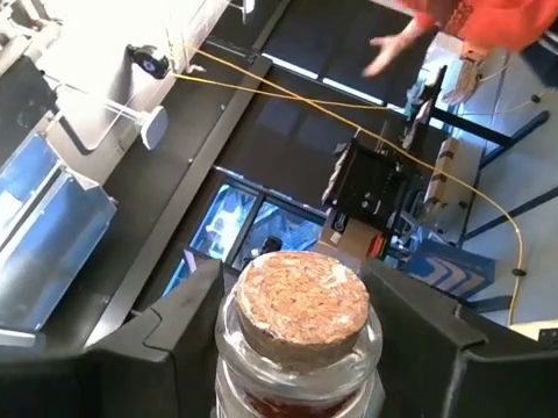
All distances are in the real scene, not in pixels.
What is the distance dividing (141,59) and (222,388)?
11.874 ft

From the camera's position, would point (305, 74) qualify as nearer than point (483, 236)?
No

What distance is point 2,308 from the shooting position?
2179mm

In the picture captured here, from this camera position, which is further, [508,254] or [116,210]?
[116,210]

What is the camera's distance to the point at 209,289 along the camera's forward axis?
8.3 cm

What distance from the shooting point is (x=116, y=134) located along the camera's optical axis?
11.236ft

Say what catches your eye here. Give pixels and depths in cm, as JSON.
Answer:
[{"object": "cork-capped jar", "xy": [302, 304], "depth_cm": 8.9}]

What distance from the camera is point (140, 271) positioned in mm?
3374

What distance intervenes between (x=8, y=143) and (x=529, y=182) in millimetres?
3051

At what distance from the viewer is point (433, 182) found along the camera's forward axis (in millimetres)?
3866

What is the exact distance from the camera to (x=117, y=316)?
3265 mm

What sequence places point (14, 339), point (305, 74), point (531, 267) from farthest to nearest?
point (305, 74) → point (531, 267) → point (14, 339)

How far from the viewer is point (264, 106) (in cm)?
401.0

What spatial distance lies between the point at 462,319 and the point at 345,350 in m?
0.026

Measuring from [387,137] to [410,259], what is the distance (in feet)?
3.194

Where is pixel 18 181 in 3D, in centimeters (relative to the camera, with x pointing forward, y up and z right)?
(197.7, 14.9, -142.5)

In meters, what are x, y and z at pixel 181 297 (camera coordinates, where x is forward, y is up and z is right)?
(0.078, -0.019, -0.020)

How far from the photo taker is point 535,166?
8.444 ft
